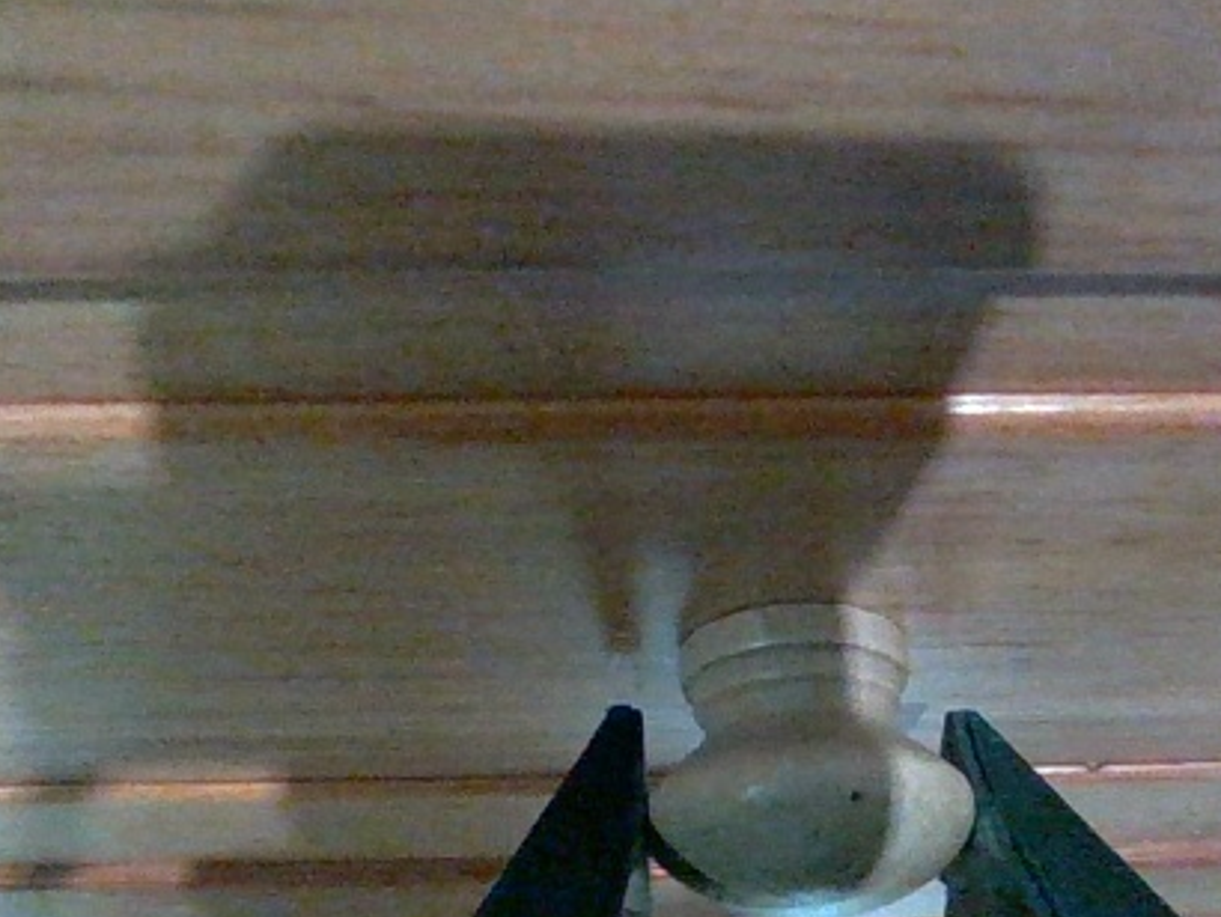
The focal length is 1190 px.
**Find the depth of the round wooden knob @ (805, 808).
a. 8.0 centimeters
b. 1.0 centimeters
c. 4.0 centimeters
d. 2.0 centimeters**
a

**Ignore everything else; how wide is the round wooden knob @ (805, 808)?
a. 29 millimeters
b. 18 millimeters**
b

